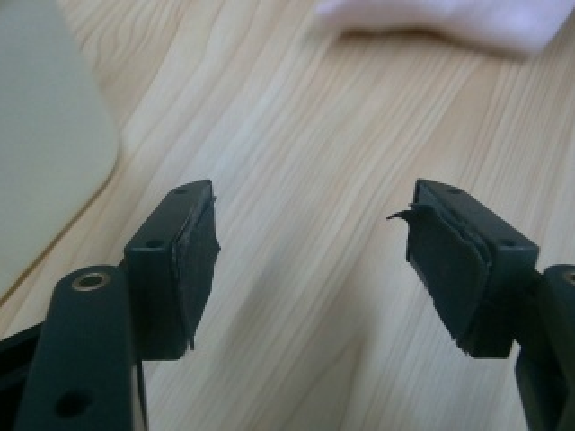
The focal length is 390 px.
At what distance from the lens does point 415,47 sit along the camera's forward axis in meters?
0.174

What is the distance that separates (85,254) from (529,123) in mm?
174

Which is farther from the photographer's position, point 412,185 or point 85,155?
point 412,185

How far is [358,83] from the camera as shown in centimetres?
16.4

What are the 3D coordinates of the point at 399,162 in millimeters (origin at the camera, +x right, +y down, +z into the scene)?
(42, -20, 147)

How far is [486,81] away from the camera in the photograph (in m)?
0.166

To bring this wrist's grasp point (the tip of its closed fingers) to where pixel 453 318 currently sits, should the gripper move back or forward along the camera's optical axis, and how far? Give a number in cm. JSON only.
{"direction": "back", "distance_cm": 3.2}

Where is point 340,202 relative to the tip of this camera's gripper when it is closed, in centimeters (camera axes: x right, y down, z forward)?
(0.9, -1.1, 2.6)

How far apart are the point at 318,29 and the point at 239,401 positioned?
0.516 ft

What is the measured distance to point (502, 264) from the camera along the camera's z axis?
0.069 metres

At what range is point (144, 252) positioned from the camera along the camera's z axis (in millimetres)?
72

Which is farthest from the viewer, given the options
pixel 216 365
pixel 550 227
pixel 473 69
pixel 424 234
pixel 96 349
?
pixel 473 69

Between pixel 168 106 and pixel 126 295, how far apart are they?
0.108 m

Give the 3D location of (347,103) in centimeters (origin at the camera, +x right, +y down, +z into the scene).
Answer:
(2.5, -4.6, 15.9)

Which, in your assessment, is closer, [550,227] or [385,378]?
[385,378]

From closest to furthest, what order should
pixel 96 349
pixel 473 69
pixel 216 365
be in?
1. pixel 96 349
2. pixel 216 365
3. pixel 473 69

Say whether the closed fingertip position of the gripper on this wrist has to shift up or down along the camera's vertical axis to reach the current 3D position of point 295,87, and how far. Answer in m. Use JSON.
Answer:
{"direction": "up", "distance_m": 0.060}

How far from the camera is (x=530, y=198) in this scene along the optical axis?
141 millimetres

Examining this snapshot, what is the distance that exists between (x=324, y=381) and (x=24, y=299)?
3.81 inches

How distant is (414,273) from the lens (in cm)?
12.7

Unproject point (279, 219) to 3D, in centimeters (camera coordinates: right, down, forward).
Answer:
(-0.3, 0.2, 13.5)

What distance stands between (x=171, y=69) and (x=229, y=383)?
12.8 centimetres

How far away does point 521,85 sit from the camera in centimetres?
16.6

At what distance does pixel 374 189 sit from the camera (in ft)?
0.463

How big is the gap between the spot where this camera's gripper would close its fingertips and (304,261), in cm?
1.9

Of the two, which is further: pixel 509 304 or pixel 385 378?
pixel 385 378

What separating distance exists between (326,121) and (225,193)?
50 mm
